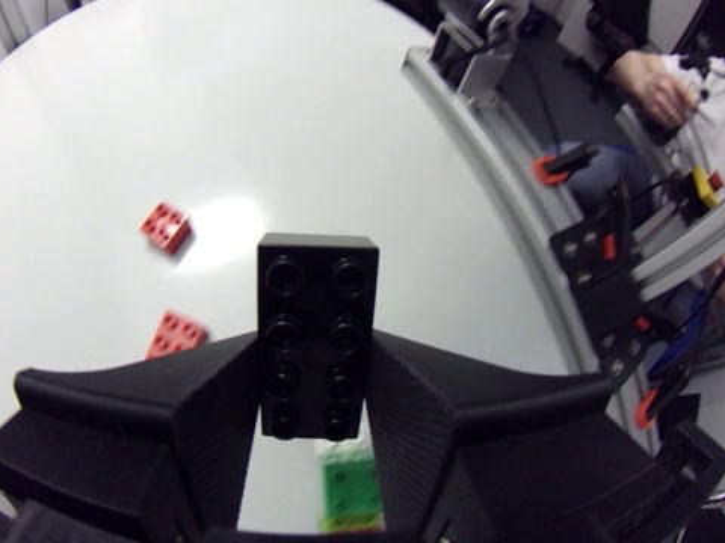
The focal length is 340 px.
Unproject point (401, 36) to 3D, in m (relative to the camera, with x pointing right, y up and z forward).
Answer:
(0.071, 0.348, 0.428)

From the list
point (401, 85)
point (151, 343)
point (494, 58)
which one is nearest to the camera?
point (151, 343)

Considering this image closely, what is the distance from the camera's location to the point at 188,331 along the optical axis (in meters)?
0.21

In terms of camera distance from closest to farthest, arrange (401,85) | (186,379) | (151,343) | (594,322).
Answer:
(186,379), (151,343), (594,322), (401,85)

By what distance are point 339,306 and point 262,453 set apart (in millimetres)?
172

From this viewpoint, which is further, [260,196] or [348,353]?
[260,196]

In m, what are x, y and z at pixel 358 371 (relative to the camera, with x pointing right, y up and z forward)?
(-0.001, -0.030, 0.100)

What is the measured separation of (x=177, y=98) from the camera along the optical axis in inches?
12.06

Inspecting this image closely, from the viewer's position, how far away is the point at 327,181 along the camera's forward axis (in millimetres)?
300

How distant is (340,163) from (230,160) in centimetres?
10.4

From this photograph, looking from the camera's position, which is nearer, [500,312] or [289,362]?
[289,362]

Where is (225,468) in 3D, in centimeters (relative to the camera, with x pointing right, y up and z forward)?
(-2.8, -4.4, 6.1)

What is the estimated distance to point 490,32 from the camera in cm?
25.9

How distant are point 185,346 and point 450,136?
33.0cm

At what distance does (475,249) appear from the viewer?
0.999ft

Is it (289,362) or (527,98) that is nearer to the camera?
(289,362)

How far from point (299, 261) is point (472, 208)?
0.877ft

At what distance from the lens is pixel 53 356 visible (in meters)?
0.19

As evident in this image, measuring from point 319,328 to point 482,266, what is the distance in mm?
237

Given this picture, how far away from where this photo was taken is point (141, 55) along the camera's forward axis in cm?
32.8

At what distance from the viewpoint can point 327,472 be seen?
5.78 inches

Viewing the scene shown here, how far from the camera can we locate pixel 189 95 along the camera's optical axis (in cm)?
31.1

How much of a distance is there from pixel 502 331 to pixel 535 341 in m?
0.04
